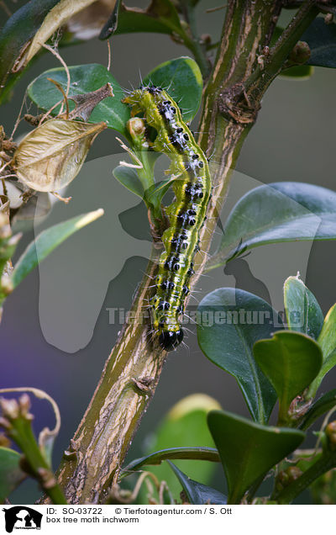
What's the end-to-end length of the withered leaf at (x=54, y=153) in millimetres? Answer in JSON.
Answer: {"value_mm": 12}
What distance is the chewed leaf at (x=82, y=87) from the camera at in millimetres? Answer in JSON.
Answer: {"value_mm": 96}
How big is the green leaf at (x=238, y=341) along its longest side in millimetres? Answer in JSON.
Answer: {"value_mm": 18}
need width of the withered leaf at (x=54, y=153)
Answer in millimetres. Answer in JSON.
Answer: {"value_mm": 7}
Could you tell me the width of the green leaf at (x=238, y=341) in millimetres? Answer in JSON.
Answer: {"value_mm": 10}
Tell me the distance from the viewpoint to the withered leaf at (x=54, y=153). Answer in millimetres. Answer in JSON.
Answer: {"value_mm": 86}
